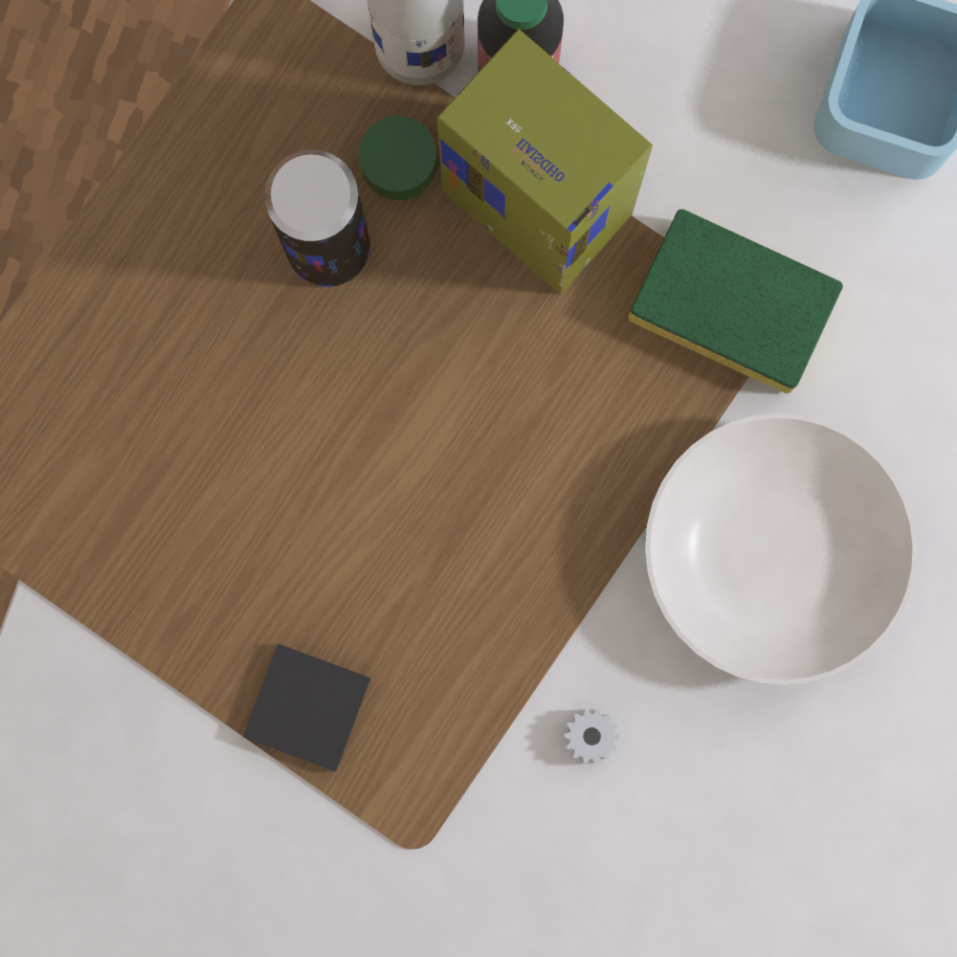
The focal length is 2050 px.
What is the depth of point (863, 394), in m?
1.28
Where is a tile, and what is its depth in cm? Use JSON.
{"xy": [306, 707], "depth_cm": 124.7}
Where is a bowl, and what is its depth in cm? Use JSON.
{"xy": [781, 548], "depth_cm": 126.5}
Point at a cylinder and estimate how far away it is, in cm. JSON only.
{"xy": [398, 157], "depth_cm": 127.3}
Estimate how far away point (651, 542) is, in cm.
123.4
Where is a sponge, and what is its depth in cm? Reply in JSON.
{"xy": [735, 301], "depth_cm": 125.6}
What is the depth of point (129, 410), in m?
1.28
